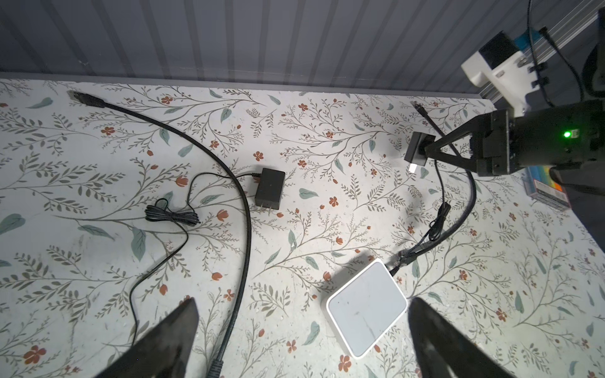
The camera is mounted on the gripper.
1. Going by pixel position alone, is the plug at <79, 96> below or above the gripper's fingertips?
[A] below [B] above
B
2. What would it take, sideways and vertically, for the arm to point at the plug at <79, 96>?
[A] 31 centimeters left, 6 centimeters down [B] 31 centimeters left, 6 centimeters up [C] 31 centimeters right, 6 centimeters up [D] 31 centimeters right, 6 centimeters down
B
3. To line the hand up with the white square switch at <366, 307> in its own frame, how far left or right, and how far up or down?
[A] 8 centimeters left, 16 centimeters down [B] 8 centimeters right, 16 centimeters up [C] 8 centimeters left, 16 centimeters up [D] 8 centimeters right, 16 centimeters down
D
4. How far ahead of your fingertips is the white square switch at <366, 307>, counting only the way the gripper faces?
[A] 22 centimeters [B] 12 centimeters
B
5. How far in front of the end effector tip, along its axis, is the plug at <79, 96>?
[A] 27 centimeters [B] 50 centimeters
A
